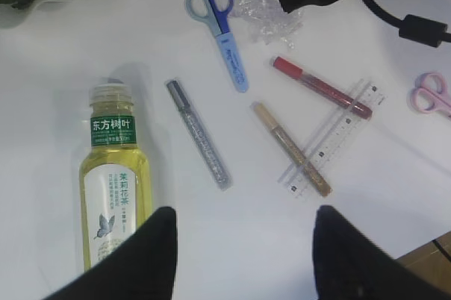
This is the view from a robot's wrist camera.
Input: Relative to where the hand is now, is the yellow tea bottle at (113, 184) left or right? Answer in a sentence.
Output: To line up with the yellow tea bottle at (113, 184), the gripper must shift left.
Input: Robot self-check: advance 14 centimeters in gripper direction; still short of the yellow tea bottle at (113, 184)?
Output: Yes
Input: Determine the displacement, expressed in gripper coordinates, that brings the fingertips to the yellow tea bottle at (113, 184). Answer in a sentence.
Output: The TCP reaches the yellow tea bottle at (113, 184) after a tool-frame translation of 11.7 centimeters to the left, 8.7 centimeters down and 19.0 centimeters forward.
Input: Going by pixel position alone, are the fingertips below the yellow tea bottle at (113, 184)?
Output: Yes.
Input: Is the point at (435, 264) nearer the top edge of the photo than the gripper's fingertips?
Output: No.
